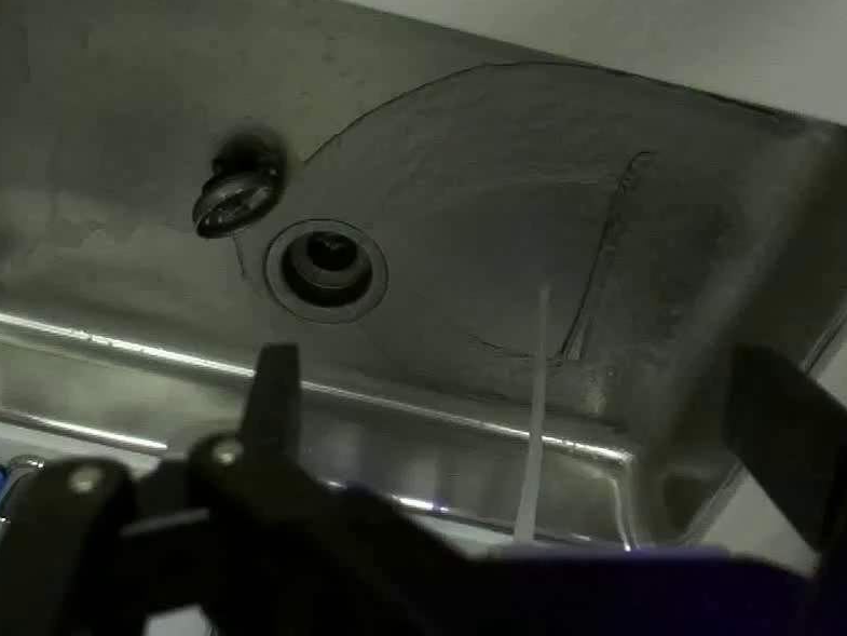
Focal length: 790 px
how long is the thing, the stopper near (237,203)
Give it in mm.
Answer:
100 mm
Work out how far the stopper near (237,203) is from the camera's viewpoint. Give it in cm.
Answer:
66.7 cm
